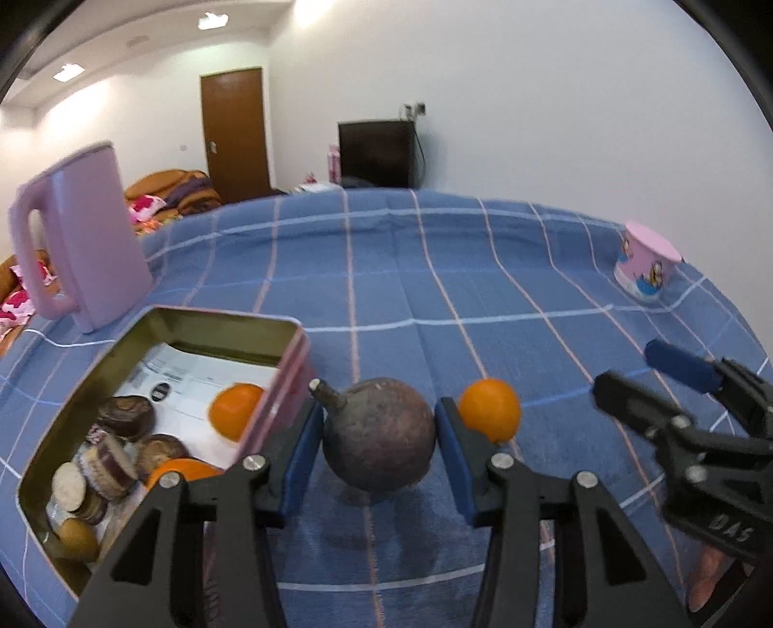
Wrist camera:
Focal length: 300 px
Input: Give me the width of the purple fruit @ <379, 426>, please.
Output: Around 4.2 centimetres
Input: Using depth, how far is the purple fruit @ <379, 426> from the small yellow fruit @ <489, 406>?
Output: Around 7.3 centimetres
Input: Camera distance of the small yellow fruit @ <489, 406>?
Output: Around 14.4 centimetres
